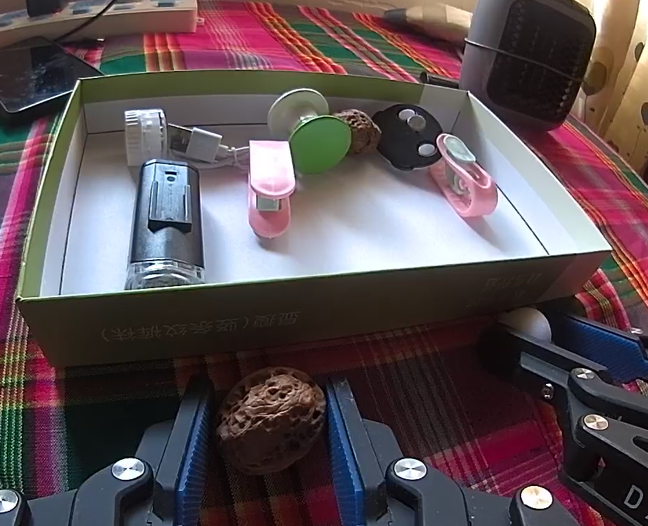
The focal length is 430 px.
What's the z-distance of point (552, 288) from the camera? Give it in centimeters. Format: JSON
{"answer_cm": 17.8}
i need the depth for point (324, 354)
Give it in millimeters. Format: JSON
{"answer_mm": 142}
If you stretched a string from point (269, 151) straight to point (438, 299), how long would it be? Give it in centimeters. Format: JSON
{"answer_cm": 9.2}
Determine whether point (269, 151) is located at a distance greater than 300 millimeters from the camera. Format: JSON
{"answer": false}
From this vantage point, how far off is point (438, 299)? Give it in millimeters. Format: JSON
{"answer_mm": 148}
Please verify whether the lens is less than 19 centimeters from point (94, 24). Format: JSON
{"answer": false}
